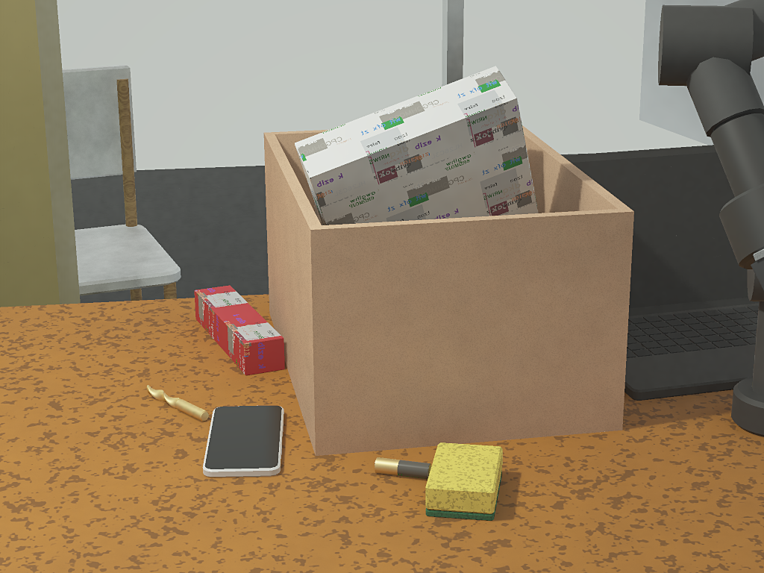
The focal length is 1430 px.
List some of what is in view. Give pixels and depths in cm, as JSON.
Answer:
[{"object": "sponge", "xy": [464, 482], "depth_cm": 121.6}, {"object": "battery", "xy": [402, 468], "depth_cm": 128.5}]

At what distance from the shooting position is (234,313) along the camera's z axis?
5.237ft

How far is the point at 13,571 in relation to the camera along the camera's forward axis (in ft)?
3.729

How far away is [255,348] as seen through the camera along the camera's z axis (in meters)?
1.515

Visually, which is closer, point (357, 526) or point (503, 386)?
point (357, 526)

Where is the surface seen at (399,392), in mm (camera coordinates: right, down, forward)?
(16, 99, 1329)

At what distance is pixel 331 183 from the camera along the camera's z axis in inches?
53.31

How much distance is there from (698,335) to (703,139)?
4.888 meters

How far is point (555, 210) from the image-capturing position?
1.518 metres

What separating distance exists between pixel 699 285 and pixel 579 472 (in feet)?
1.503

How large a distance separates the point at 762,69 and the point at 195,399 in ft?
15.863

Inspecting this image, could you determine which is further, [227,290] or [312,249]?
[227,290]

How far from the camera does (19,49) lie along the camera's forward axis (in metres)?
2.276

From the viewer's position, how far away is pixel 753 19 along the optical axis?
44.33 inches

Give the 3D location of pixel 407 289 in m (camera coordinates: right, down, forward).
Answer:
(0.023, 0.002, 1.298)

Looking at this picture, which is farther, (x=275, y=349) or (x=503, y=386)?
(x=275, y=349)

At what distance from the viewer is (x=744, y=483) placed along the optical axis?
50.19 inches

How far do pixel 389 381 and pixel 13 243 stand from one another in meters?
1.231
